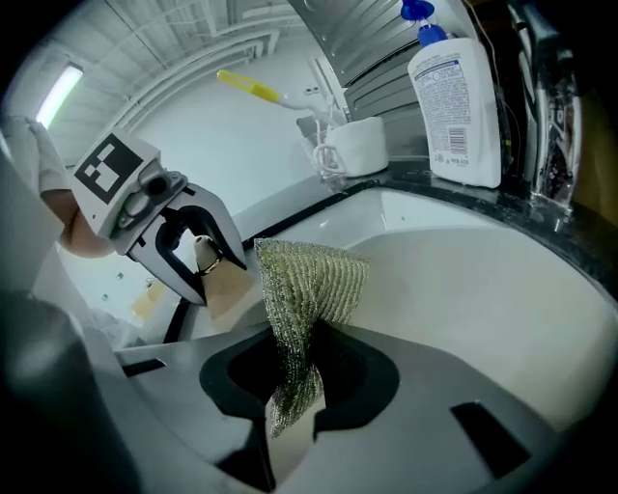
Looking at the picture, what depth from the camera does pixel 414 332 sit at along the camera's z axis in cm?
10.7

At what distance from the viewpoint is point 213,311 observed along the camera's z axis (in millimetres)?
105

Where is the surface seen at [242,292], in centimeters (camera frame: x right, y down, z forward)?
(-5.3, 3.9, 11.3)

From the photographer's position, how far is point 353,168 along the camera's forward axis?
0.229 metres

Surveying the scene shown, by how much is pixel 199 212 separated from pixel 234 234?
47mm

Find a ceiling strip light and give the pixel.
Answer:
[60,89]

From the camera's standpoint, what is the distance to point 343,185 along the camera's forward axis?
22.9 cm

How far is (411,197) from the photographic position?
0.521 ft

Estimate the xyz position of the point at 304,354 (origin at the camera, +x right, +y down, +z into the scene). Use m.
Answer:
(-0.001, 0.068, 0.080)

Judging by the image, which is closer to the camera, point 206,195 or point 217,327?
point 217,327

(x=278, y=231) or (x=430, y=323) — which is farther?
(x=278, y=231)

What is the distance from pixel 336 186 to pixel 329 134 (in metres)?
0.092

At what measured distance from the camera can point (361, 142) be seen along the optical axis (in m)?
0.196

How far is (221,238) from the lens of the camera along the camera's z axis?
0.142 meters

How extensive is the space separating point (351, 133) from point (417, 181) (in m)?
0.126

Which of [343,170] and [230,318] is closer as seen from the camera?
[230,318]

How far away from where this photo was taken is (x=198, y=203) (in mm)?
132

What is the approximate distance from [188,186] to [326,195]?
0.187 metres
